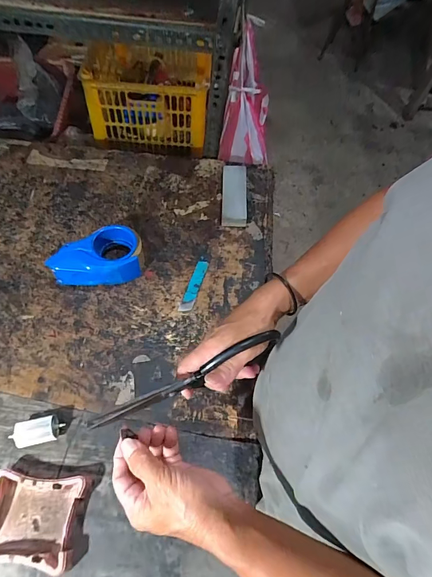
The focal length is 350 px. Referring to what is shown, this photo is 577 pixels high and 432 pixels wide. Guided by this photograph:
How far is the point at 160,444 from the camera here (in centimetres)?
38.0

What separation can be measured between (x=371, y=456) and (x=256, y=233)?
0.536 metres

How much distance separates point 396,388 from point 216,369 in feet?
0.582

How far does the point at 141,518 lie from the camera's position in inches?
12.81

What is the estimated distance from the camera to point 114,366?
1.905 ft

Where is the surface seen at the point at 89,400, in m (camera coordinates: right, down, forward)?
(-0.197, 0.174, 0.552)

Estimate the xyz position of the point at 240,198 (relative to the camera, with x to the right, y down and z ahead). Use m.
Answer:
(0.051, -0.188, 0.739)

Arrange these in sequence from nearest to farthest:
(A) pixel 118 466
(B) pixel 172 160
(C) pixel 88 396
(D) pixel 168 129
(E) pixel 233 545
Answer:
(E) pixel 233 545 < (A) pixel 118 466 < (C) pixel 88 396 < (B) pixel 172 160 < (D) pixel 168 129

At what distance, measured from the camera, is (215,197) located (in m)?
0.771

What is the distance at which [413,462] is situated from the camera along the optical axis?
196mm

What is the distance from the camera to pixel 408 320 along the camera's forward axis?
231 mm

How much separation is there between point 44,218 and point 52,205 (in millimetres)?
37

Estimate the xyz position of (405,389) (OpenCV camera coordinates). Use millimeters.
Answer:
(120, 64, 223)

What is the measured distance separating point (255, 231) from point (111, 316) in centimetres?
33.0

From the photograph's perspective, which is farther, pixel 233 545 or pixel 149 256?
pixel 149 256

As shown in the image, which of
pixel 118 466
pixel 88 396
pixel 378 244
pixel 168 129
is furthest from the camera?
pixel 168 129

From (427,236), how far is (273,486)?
40.1 cm

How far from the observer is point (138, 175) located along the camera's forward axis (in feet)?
2.594

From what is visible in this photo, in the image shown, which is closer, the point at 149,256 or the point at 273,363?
the point at 273,363

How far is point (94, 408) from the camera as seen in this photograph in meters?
0.547

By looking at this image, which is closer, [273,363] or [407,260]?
[407,260]

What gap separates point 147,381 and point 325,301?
1.169 ft

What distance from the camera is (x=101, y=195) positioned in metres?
0.754
